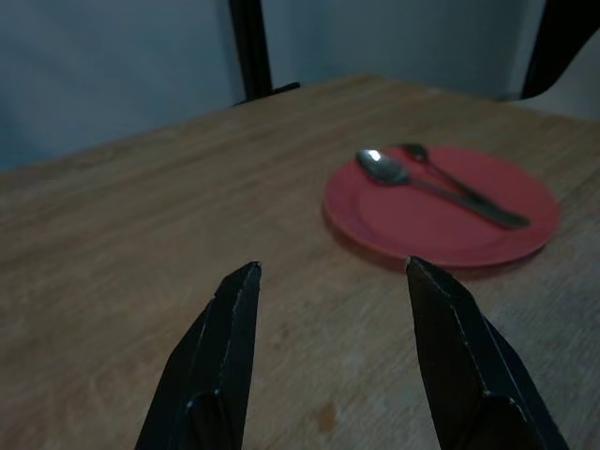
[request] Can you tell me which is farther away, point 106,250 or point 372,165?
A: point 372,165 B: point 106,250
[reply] A
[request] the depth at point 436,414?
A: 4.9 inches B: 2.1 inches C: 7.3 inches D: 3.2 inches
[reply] D
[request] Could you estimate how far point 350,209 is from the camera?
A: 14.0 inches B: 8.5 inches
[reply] A
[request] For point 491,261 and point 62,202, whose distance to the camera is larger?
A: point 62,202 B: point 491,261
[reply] A
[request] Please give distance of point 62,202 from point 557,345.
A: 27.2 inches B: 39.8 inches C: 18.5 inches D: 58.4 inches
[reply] C
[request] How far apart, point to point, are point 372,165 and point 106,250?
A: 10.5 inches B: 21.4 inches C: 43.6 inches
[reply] A
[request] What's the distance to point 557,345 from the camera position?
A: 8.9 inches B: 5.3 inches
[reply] A
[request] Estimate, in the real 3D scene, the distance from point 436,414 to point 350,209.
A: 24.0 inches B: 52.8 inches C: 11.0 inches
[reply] C
